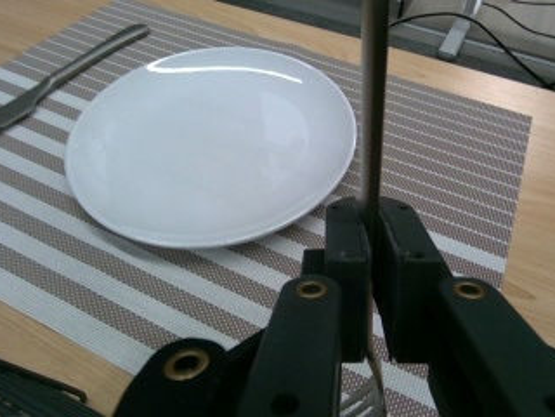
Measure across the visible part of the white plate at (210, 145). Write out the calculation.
Physical size ≈ 19.6 cm
Opposite edges: (66, 148), (352, 148)
Apparent size = 352 - 66 = 286 px
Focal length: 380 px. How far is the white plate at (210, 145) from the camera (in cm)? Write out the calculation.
Distance = focal length * physical size / apparent size = 380 * 19.6 / 286 = 26.0 cm
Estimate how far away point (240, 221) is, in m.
0.237
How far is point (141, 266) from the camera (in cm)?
22.5
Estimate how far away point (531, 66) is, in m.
1.415
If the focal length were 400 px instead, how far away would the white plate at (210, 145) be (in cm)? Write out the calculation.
Distance = focal length * physical size / apparent size = 400 * 19.6 / 286 = 27.4 cm
